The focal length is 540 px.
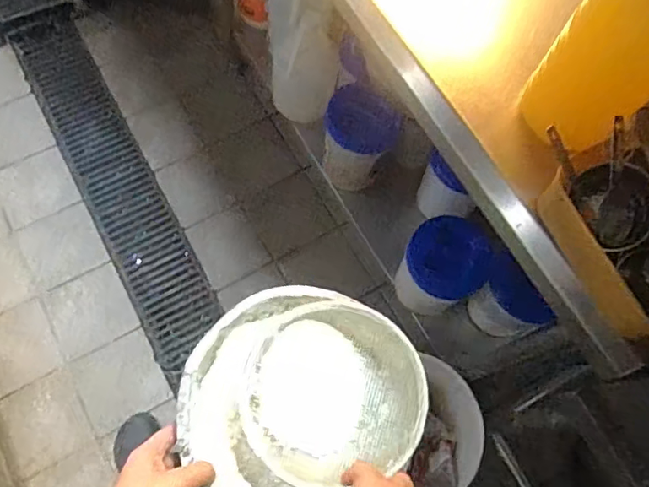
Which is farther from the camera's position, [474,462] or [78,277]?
[78,277]

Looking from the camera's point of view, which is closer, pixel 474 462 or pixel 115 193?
pixel 474 462

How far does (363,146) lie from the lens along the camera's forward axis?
1.29 meters

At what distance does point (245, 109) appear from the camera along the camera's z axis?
1.61 metres

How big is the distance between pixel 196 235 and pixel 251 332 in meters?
0.96

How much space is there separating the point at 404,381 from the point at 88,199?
1.28m

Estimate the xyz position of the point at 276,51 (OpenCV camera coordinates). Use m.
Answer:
(-0.120, -0.477, 1.327)

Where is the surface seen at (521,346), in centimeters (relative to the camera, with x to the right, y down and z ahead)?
(43.7, 22.9, 119.7)

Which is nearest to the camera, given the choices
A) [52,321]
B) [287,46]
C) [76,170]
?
[287,46]

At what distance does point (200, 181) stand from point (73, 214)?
0.37 m

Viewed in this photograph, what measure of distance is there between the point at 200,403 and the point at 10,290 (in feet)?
3.67

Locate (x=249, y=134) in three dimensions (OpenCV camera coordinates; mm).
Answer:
(-224, -324, 1592)

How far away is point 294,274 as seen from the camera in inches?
59.06

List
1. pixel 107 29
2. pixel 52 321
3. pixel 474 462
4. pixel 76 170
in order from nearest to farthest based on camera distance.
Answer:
pixel 474 462
pixel 52 321
pixel 76 170
pixel 107 29

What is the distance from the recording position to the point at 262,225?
1.53m

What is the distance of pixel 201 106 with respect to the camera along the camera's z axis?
165.1 cm

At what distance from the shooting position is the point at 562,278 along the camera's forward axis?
581mm

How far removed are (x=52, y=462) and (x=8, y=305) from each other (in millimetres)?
433

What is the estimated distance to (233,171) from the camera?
1.58m

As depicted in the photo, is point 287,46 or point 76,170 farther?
point 76,170

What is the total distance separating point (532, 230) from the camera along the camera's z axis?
59.6 centimetres

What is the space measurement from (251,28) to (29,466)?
1289 mm

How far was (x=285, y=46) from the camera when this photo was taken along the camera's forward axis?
4.243 ft
